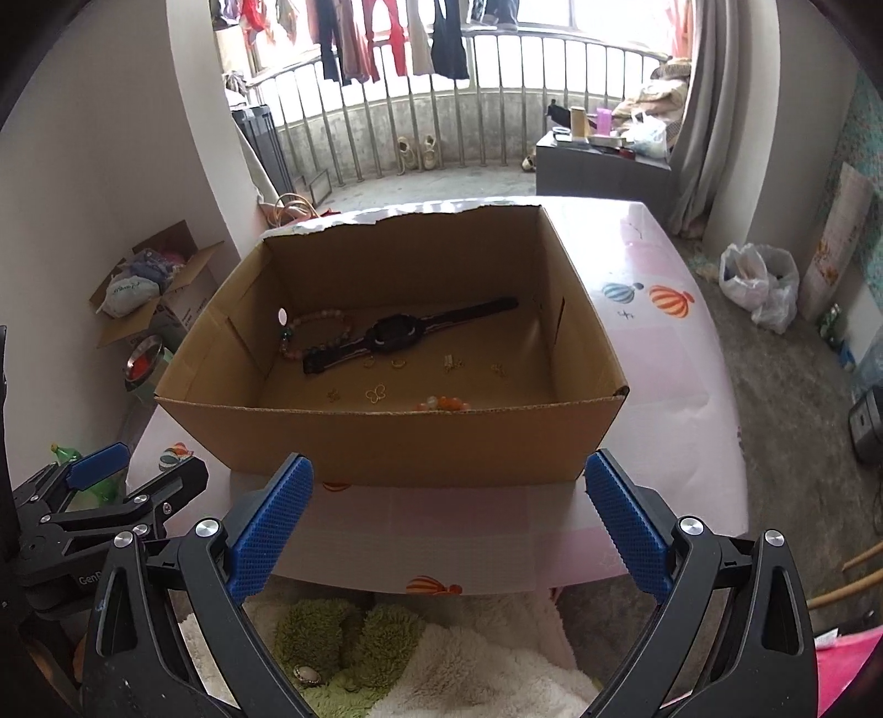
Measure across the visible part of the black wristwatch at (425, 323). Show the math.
Actual span ≈ 23.0 cm
Edge pixels: (302, 363), (510, 296)
Span in the image = √((510 − 302)² + (363 − 296)²) = 219 px
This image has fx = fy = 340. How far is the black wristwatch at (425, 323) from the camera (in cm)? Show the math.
Distance from the camera = focal length × actual span / span in the image = 340 × 23.0 / 219 = 35.7 cm
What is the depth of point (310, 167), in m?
1.966
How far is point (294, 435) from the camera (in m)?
0.181
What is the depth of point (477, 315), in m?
0.347
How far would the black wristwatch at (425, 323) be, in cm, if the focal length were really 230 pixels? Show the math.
Distance from the camera = focal length × actual span / span in the image = 230 × 23.0 / 219 = 24.2 cm
